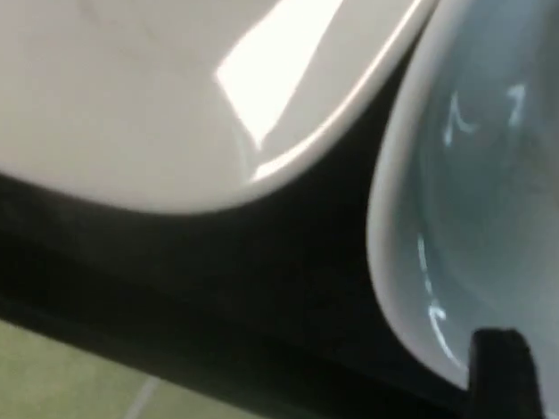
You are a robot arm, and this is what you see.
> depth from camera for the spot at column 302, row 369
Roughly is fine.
About 186 millimetres.
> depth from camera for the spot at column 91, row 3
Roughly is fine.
About 136 millimetres.
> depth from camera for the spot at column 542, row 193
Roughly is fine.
About 149 millimetres.
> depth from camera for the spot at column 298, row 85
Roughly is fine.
About 129 millimetres.
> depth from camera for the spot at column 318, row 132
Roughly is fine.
About 128 millimetres.
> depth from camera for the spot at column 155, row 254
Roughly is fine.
About 174 millimetres.
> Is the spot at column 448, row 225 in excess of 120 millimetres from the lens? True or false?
True.
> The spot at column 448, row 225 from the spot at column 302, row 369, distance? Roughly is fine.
Estimated: 58 millimetres.
